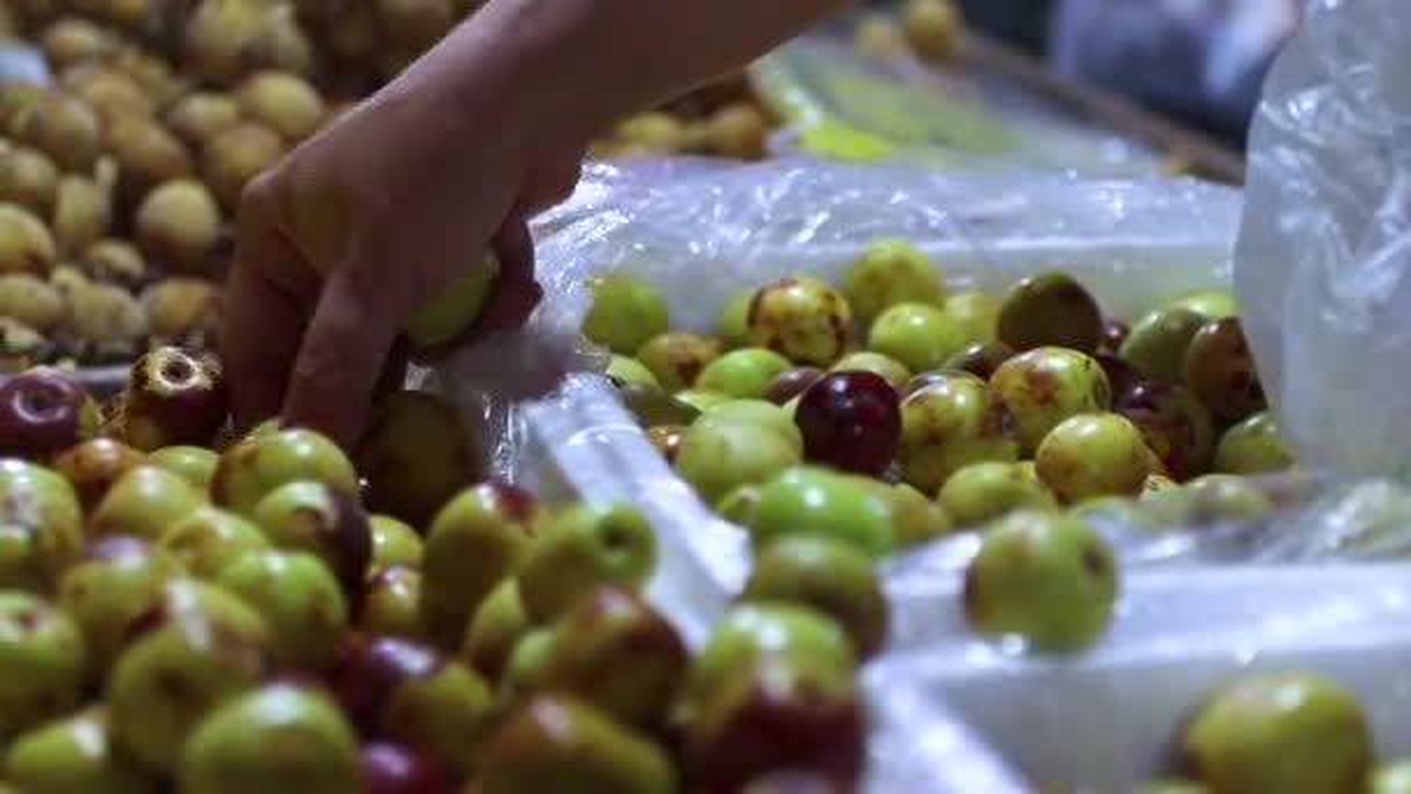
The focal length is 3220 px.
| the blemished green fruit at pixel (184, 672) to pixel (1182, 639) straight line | 0.20 meters |
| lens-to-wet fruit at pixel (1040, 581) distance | 0.63 meters |
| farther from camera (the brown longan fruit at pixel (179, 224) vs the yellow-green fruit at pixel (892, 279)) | The brown longan fruit |
